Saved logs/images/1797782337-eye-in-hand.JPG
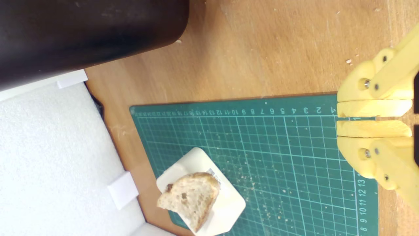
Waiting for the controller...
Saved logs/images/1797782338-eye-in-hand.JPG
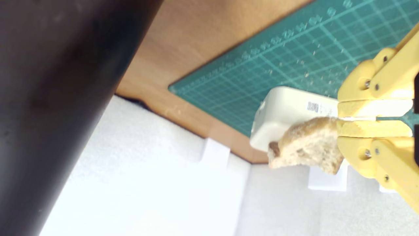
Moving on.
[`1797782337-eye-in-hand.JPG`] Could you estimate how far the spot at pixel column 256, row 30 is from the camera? Depth: 29.3 cm.
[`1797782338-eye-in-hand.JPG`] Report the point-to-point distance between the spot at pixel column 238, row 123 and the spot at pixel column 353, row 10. I'd say 29.3 cm.
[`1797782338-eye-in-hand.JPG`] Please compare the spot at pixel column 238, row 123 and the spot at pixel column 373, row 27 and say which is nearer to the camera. I'd say the spot at pixel column 373, row 27.
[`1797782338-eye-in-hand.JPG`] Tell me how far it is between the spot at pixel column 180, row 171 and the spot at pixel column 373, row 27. ~44.5 cm
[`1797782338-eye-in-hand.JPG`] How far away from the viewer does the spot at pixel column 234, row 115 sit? The spot at pixel column 234, row 115 sits about 44.3 cm away.
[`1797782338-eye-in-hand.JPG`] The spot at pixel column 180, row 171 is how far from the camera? Looks like 55.3 cm.
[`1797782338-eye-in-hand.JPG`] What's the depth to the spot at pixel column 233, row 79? Looks like 34.0 cm.
